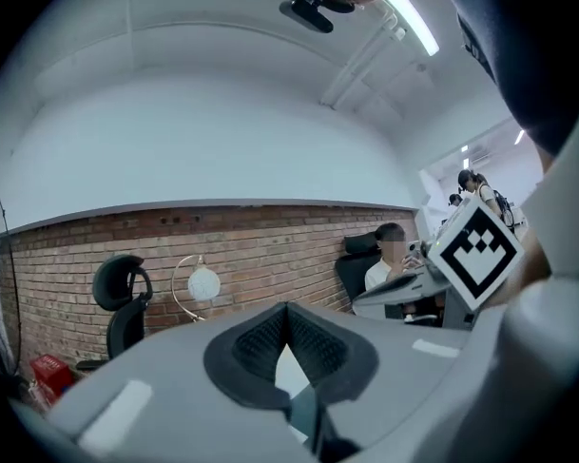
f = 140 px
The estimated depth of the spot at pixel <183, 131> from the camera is 0.680 metres.
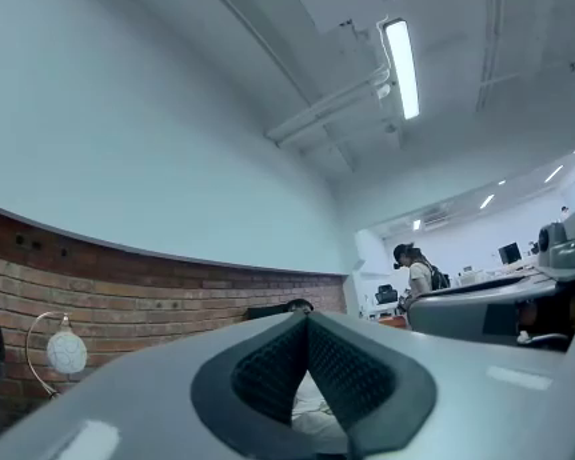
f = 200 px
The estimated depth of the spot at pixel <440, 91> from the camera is 2.055 metres.
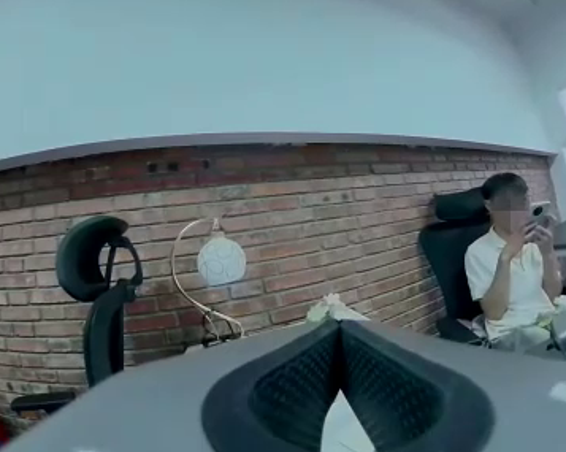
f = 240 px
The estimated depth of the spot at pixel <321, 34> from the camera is 0.909 metres.
